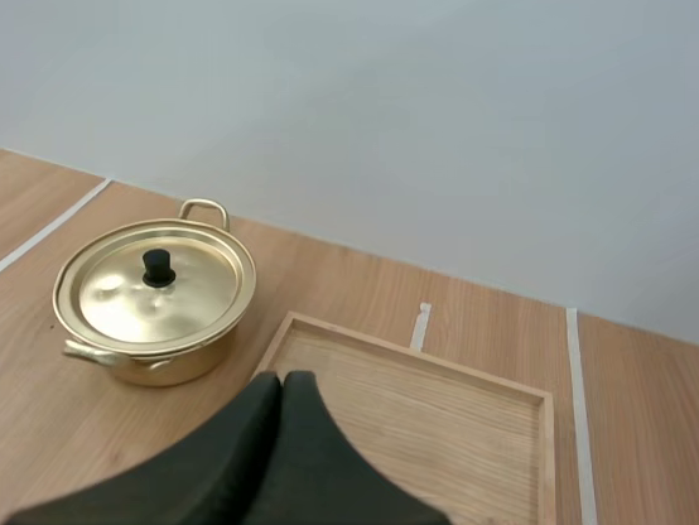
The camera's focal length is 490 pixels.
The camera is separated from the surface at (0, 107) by 63.4 centimetres.
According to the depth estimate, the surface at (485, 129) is 46.7 centimetres from the camera.
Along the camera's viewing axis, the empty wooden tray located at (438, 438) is 41.8 centimetres out.
